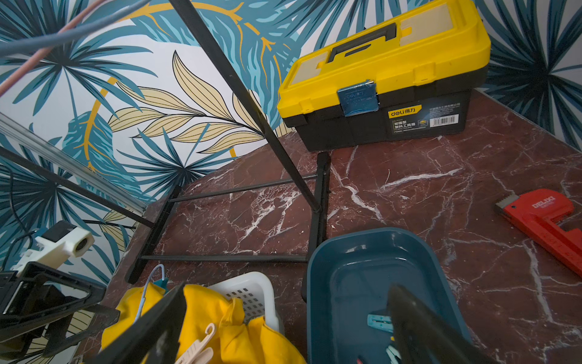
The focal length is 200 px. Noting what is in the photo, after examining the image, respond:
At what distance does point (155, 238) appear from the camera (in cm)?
66.0

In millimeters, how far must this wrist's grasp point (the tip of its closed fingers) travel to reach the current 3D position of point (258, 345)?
199

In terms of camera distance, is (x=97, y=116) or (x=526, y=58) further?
(x=97, y=116)

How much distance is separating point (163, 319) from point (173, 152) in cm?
76.9

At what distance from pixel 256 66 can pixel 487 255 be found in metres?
0.606

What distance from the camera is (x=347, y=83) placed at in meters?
0.378

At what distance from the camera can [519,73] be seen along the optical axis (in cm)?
37.5

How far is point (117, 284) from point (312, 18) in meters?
0.909

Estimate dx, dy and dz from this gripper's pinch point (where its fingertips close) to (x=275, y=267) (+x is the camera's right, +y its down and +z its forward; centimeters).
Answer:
(-2.2, 11.4, 31.4)

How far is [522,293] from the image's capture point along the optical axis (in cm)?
23.5

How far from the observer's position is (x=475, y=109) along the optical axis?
403 millimetres

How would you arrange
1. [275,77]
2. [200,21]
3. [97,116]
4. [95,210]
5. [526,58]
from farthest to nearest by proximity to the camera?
1. [95,210]
2. [97,116]
3. [275,77]
4. [526,58]
5. [200,21]

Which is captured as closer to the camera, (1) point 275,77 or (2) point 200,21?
(2) point 200,21

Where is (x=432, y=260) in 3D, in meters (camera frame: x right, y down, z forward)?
(0.172, 0.089, 0.239)

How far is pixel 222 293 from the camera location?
1.025ft

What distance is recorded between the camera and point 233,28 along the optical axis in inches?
20.31

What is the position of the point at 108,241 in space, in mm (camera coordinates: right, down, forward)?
(-671, 221, 773)

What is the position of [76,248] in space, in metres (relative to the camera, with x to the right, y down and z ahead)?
(-0.309, 0.096, 0.302)

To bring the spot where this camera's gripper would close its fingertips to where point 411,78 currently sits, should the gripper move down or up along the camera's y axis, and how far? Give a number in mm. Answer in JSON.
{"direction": "up", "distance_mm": 201}

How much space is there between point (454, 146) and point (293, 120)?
31.8 cm

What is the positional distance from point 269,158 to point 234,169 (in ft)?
0.467

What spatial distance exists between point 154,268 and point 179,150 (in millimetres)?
367

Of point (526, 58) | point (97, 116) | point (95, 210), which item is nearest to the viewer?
point (526, 58)

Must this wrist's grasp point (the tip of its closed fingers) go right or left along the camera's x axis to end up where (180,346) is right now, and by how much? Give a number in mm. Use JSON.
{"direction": "left", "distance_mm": 128}

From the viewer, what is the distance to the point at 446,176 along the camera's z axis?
1.166 feet

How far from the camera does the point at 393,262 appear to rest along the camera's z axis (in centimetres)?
30.9

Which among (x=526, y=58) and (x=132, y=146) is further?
(x=132, y=146)
